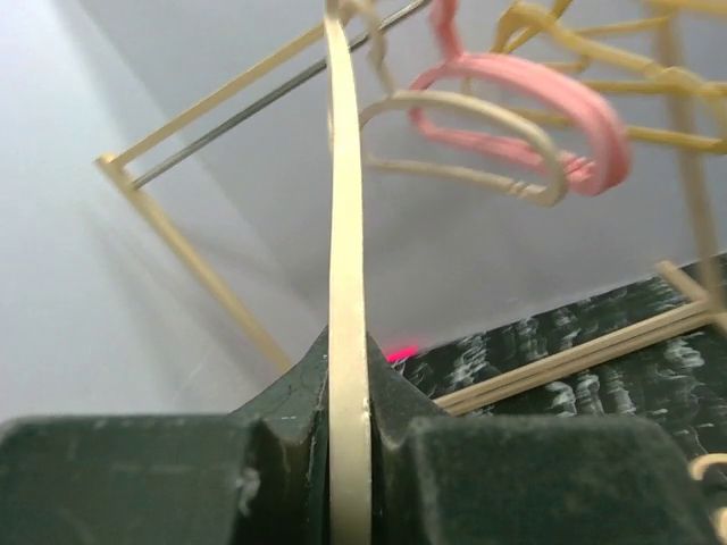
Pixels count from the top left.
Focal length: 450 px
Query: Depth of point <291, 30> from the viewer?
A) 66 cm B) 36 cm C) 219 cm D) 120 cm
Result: A) 66 cm
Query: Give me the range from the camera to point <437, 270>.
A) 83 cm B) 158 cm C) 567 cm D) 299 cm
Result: A) 83 cm
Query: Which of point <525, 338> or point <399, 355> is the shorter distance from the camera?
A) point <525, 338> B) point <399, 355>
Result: A) point <525, 338>
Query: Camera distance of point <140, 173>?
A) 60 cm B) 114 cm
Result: A) 60 cm
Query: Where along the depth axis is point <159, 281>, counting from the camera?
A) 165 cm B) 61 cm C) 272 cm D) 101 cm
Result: B) 61 cm
